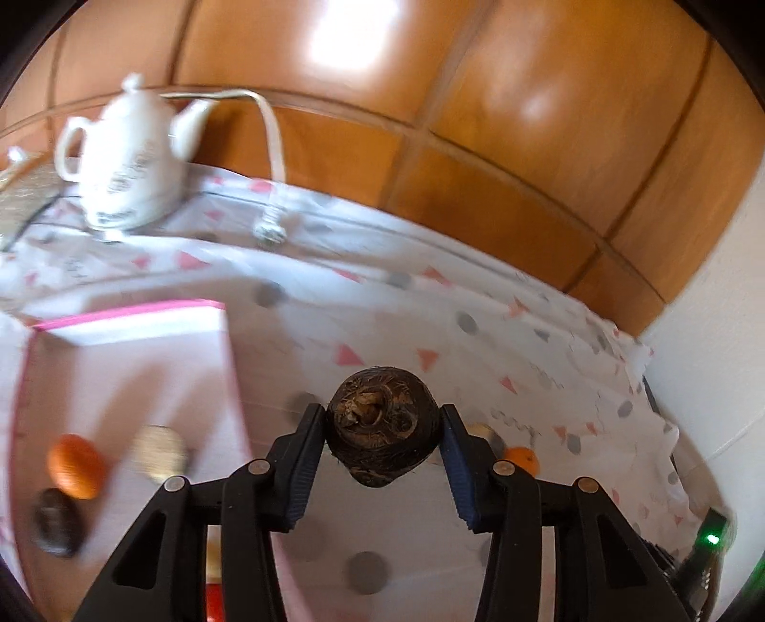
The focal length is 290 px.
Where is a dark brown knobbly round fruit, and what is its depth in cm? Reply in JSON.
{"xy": [383, 419], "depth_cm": 9.7}
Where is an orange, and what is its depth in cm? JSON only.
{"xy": [521, 456], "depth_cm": 20.6}
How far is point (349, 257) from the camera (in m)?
0.33
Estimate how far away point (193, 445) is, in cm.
14.9
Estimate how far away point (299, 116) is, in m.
0.29
